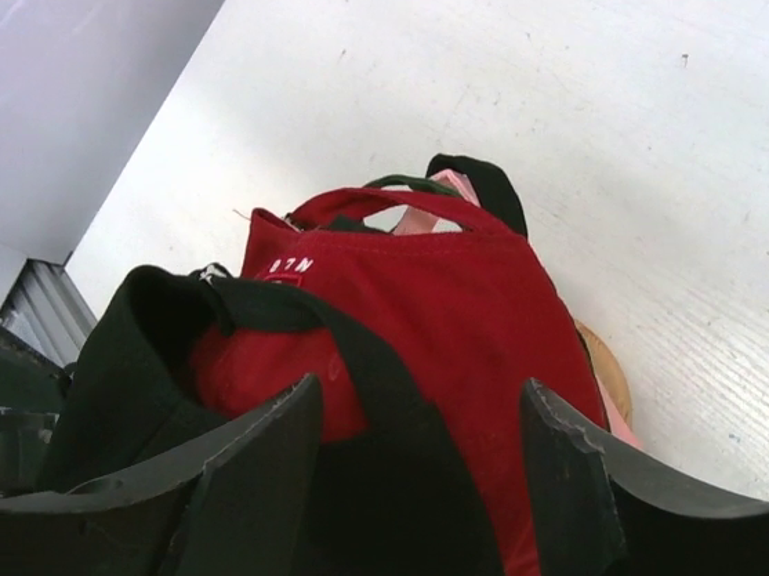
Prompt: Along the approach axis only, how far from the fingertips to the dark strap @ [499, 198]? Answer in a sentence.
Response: The along-axis distance from the fingertips to the dark strap @ [499, 198] works out to 9.3 centimetres.

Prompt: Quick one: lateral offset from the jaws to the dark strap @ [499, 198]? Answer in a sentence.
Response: For the fingers to line up with the dark strap @ [499, 198], the hand should shift 2.8 centimetres right.

